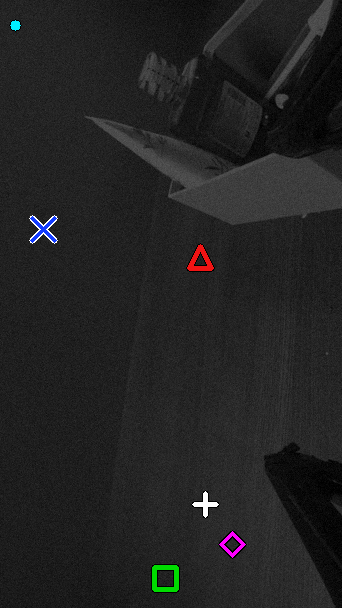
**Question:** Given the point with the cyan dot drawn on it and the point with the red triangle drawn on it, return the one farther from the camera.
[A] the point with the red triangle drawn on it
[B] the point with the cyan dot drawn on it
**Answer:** B

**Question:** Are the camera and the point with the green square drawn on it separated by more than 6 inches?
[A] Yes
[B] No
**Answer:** A

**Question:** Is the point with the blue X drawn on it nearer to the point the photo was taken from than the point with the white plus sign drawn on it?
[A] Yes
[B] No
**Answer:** B

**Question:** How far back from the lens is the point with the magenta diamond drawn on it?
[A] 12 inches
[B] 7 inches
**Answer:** A

